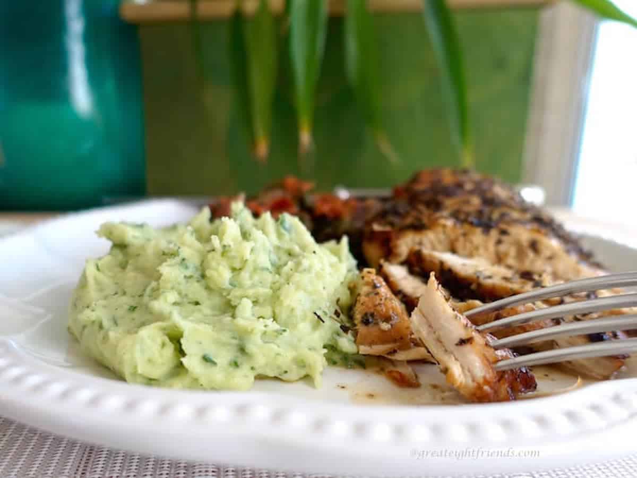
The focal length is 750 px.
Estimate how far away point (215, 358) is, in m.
0.227
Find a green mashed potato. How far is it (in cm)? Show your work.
Location: (214, 300)
Opposite edges: (71, 308), (349, 296)
Size in the image = sqrt((349 - 71)^2 + (308 - 296)^2) = 278 px
Physical size: about 9.1 cm
Distance from the camera = focal length * physical size / size in the image = 750 * 9.1 / 278 = 24.6 cm
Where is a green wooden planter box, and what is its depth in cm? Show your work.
Location: (340, 128)
Opposite edges: (146, 125), (528, 87)
Size in the image = sqrt((528 - 146)^2 + (125 - 87)^2) = 384 px
Physical size: about 28.2 cm
Distance from the camera = focal length * physical size / size in the image = 750 * 28.2 / 384 = 55.1 cm
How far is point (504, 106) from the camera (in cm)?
54.4
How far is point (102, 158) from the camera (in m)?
0.475
